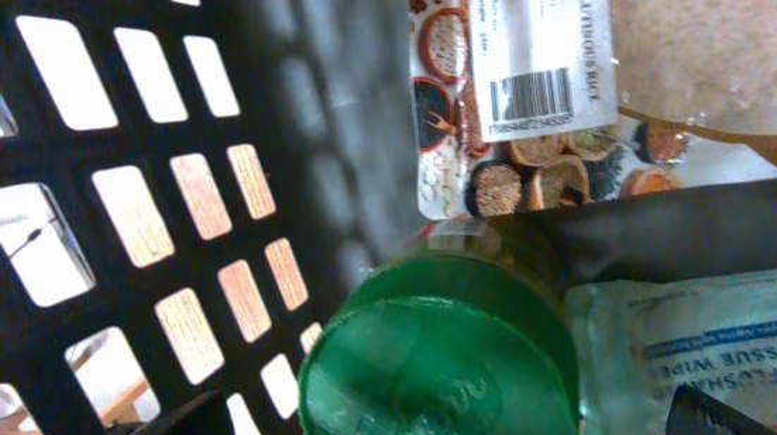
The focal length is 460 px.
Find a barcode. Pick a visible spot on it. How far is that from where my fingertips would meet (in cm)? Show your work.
Where the fingertips would meet: at (448, 415), depth ≈ 9.5 cm
Barcode: at (533, 93), depth ≈ 12.1 cm
Ahead = object depth − fingertip depth = 12.1 − 9.5 = 2.6 cm
Right of the fingertips ≈ 2.2 cm
Down from the fingertips ≈ -7.6 cm
Straight-line distance = √(ahead² + right² + down²) = √(2.6² + 2.2² + (-7.6)²) = 8.3 cm
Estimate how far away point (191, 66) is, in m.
0.14
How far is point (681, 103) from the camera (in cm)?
12.0
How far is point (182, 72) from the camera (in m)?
0.14
